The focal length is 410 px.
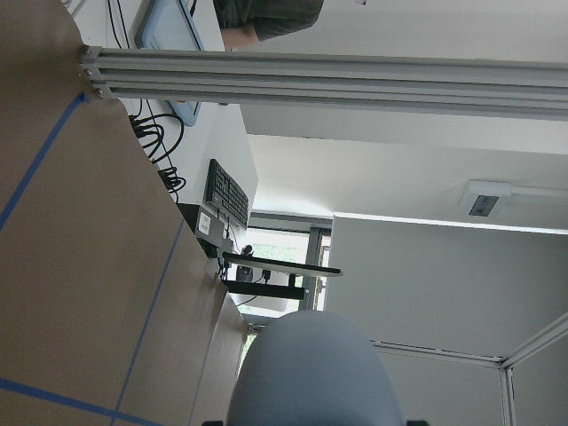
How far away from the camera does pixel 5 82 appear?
16.95 inches

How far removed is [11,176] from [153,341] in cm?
44.4

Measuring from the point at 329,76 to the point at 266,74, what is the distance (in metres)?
0.079

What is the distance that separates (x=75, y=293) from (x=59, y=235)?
3.56 inches

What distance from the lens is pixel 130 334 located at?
70.2cm

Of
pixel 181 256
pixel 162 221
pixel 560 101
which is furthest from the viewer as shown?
pixel 181 256

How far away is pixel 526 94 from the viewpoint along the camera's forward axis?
0.445 m

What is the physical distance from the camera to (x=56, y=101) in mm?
505

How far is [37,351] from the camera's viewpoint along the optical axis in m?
0.486

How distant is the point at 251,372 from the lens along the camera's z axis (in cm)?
18.7

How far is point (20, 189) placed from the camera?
448 mm

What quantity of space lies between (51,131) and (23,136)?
4.0 centimetres

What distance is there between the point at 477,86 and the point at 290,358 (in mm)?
404

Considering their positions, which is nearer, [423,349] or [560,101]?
[560,101]

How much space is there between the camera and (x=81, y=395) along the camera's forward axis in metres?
0.580

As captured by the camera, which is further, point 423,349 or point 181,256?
point 423,349

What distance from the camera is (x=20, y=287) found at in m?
0.456

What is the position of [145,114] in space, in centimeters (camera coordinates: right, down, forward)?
(-28.8, -21.0, 86.0)

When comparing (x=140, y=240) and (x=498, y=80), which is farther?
(x=140, y=240)

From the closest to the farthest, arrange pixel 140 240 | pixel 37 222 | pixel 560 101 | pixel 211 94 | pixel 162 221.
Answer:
1. pixel 560 101
2. pixel 37 222
3. pixel 211 94
4. pixel 140 240
5. pixel 162 221

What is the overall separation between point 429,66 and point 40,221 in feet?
1.575

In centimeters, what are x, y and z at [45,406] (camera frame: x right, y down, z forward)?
(-29.7, 23.8, 51.0)

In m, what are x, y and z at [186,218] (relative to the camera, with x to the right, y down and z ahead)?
(-0.235, 0.010, 0.998)
